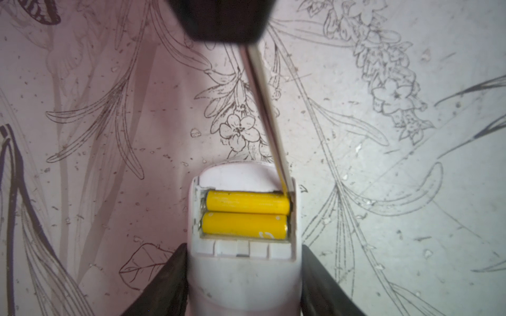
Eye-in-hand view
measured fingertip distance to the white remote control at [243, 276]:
18 millimeters.
